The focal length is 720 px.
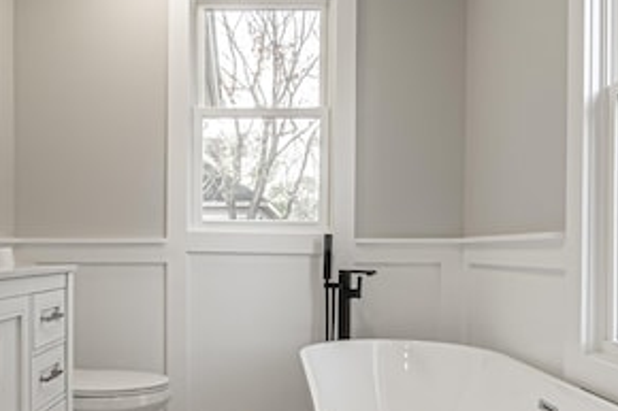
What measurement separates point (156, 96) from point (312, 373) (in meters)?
1.60

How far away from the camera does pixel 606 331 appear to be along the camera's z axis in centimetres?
208

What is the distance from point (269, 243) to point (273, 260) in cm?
8

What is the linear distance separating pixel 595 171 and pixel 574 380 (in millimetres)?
605

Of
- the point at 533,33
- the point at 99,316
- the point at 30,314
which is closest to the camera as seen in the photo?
the point at 30,314

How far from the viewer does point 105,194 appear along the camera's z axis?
10.7ft

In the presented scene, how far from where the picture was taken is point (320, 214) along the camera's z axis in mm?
3385

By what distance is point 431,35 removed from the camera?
133 inches

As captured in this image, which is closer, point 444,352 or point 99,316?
point 444,352

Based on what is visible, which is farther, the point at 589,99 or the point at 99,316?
the point at 99,316

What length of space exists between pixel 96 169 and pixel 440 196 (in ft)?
5.19

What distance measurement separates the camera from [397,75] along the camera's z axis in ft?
11.0

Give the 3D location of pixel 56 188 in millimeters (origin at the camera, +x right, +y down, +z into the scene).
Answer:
(-1173, -77, 3249)

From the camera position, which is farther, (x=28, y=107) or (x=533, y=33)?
(x=28, y=107)

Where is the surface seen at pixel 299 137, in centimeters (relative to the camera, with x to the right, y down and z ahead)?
(-5, -32, 343)

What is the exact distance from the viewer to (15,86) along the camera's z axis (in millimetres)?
3253

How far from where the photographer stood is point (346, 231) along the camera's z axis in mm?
3290

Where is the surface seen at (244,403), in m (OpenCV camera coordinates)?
(-0.30, 0.91, 3.23)

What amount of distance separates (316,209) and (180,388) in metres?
1.05

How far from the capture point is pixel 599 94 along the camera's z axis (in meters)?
2.13

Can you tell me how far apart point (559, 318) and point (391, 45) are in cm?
159

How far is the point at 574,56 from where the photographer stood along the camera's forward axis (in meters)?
2.20

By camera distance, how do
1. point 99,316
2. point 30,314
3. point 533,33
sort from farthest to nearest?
point 99,316 → point 533,33 → point 30,314
